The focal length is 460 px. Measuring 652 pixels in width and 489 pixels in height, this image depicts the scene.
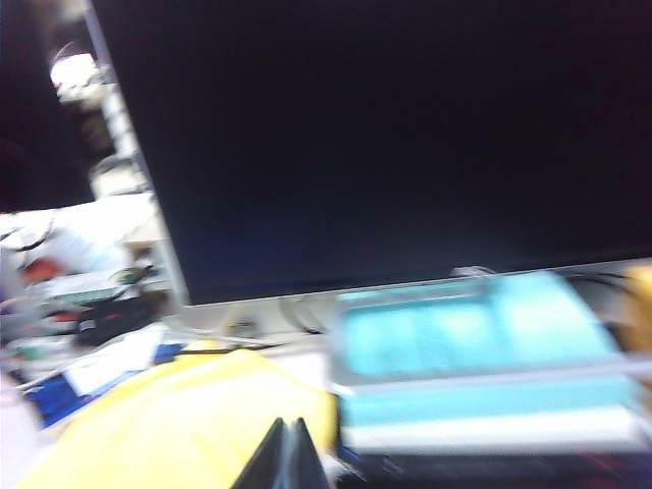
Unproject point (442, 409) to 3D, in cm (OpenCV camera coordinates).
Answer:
(9.9, 14.8, 41.5)

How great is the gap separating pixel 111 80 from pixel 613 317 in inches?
20.79

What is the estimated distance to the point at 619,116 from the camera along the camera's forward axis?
34.7 cm

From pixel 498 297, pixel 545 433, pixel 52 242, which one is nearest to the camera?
pixel 545 433

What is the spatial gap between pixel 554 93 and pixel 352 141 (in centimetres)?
15.1

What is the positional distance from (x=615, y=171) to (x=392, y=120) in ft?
0.592

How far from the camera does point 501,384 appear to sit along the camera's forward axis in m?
0.411

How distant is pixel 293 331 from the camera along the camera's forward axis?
65.5cm

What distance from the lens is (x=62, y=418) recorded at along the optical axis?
0.550m

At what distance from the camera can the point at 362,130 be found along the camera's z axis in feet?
1.178

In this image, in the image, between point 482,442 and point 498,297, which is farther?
point 498,297

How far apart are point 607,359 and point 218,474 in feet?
1.298

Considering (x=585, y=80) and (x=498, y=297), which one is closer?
(x=585, y=80)

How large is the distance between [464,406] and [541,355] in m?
0.093

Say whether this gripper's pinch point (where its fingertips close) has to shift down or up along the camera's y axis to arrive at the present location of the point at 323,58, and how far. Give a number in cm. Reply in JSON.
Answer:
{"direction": "up", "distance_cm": 17.0}

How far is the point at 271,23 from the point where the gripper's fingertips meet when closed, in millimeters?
297

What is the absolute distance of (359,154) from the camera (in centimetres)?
36.7

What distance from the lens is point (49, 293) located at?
0.702m

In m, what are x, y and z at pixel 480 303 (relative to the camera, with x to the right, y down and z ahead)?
(0.168, 0.068, 0.524)

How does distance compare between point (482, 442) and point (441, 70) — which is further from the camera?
point (482, 442)

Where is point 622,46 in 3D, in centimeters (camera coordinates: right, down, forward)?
(20.3, -13.7, 32.4)

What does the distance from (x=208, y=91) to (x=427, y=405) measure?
12.66 inches

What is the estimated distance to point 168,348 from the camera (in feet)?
2.043

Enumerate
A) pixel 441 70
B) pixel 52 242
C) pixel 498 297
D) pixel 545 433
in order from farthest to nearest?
1. pixel 52 242
2. pixel 498 297
3. pixel 545 433
4. pixel 441 70

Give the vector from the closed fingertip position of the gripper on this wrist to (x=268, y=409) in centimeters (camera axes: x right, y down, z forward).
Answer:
(-6.7, 16.0, 45.7)

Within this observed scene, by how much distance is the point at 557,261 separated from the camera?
0.401 m

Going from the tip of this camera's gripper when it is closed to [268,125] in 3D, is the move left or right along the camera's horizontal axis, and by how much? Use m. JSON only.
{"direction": "left", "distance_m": 0.040}
